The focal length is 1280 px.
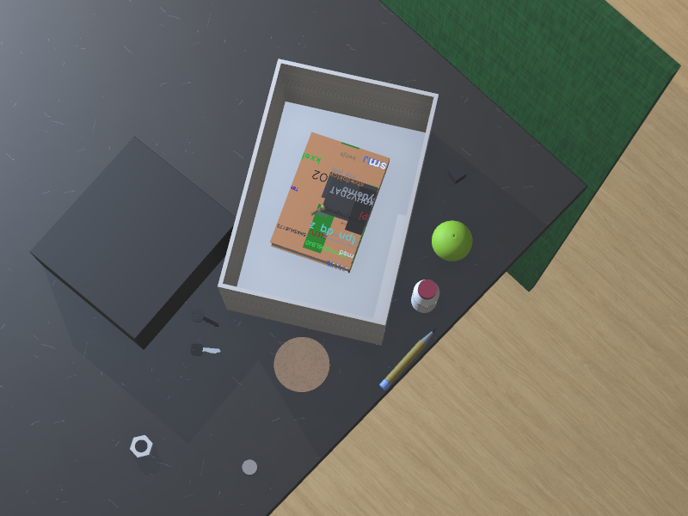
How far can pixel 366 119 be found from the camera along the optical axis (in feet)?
7.15

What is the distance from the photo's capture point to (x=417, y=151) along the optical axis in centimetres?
216.6

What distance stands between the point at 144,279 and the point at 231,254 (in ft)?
0.51

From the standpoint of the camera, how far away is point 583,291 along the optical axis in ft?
9.90

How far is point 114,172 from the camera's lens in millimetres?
2056

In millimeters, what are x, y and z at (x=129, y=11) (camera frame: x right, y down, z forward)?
(-374, -429, 2230)

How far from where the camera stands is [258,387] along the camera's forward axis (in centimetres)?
207.0

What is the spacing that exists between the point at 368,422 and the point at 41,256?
3.697ft

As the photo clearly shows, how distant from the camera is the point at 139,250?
202.5 centimetres

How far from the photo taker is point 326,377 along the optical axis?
6.793 feet

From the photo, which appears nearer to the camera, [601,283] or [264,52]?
[264,52]

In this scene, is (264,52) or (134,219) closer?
(134,219)

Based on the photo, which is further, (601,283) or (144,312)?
(601,283)

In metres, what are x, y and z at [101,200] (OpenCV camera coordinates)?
(-0.388, -0.091, 2.045)

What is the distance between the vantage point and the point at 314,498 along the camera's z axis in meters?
2.90

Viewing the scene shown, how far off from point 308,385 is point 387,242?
272mm

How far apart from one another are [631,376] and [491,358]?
1.071 feet
